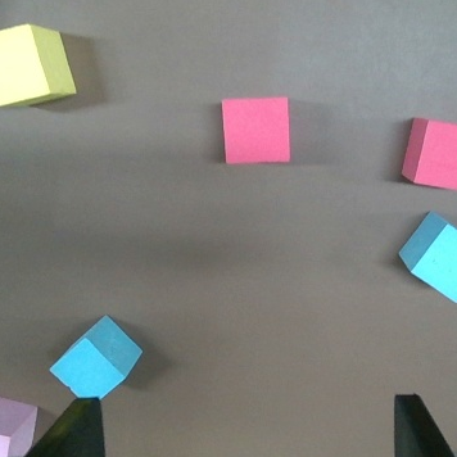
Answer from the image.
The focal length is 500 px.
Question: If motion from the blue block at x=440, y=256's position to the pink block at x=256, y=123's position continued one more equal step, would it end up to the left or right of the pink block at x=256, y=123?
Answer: Left.

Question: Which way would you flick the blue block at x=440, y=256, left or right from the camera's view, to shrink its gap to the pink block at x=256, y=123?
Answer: Left.

